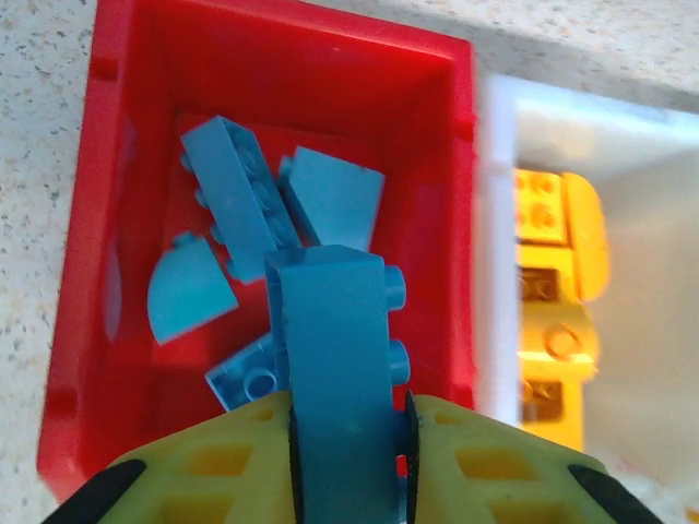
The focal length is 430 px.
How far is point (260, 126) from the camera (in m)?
0.20
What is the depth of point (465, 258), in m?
0.14
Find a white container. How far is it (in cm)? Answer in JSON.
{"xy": [637, 152], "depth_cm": 18.6}
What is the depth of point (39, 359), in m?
0.17
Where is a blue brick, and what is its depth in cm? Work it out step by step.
Position in the image: (190, 292)
Edge pixels: (164, 253), (199, 326)
Size in pixels = sqrt((199 - 164)^2 + (326 - 253)^2) = 81 px
Actual size: about 3.0 cm
Depth = focal length * actual size / size in pixels = 430 * 3.0 / 81 = 15.9 cm
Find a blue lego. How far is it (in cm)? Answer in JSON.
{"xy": [224, 157], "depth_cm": 16.3}
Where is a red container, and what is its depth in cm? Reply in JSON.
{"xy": [375, 93], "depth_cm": 16.8}
